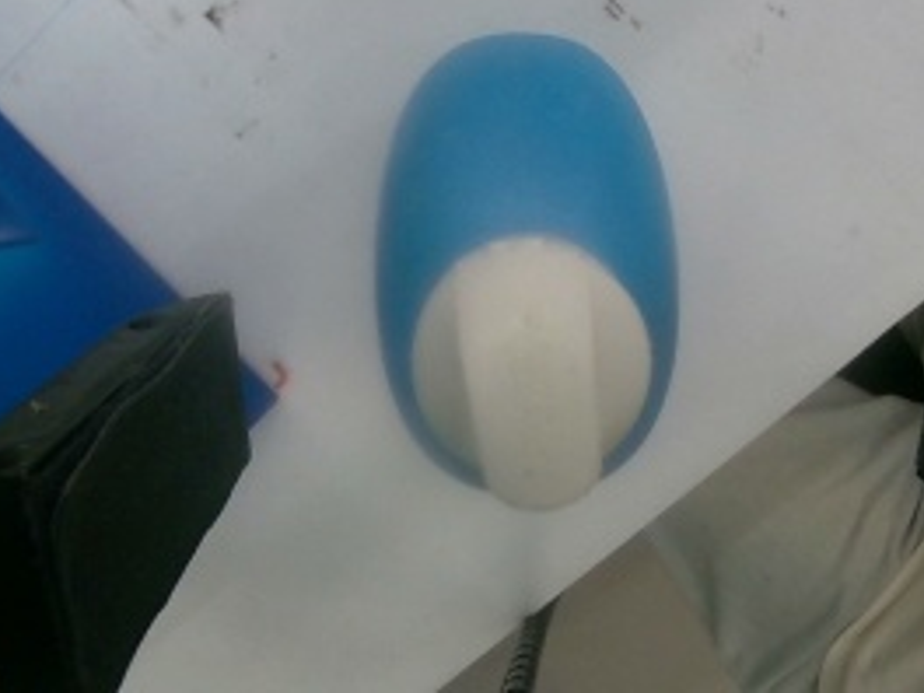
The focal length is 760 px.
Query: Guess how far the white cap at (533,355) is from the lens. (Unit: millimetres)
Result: Somewhere near 93 millimetres.
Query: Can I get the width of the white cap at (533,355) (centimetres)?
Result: About 3.0 centimetres across.
